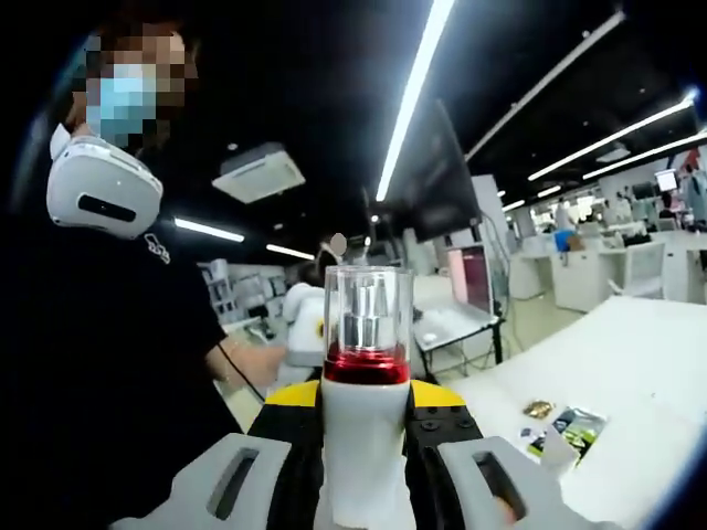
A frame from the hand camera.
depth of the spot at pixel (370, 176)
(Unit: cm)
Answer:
~384cm
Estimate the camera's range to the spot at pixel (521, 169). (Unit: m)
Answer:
~4.25m
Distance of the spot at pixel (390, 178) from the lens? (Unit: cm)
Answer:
~378cm
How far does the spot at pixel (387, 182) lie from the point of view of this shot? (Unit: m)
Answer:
~3.90m
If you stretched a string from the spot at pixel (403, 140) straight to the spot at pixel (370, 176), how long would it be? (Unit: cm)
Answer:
~132cm
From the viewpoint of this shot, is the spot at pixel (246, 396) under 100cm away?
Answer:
no
